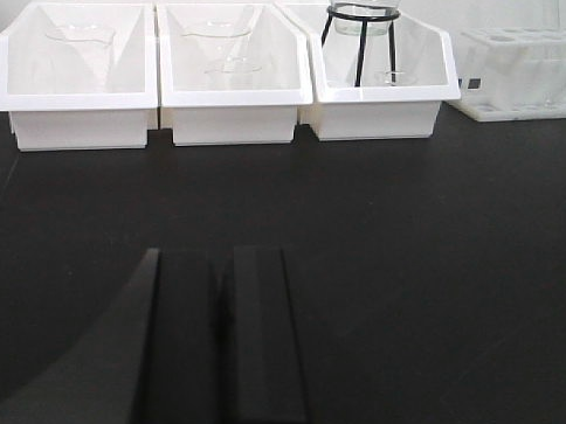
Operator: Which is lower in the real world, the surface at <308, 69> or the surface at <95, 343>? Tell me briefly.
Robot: The surface at <308, 69> is lower.
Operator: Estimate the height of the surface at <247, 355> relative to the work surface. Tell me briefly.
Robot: It's 19.6cm up.
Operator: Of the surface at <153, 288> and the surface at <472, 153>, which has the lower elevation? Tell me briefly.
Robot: It's the surface at <472, 153>.
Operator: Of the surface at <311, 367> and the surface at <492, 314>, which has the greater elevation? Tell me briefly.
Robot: It's the surface at <311, 367>.
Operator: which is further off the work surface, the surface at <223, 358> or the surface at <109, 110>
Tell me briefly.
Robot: The surface at <223, 358> is higher.
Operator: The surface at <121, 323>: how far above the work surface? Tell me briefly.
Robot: It's 19.5cm up.
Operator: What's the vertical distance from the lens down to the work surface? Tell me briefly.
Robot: The camera is at 25.5cm.
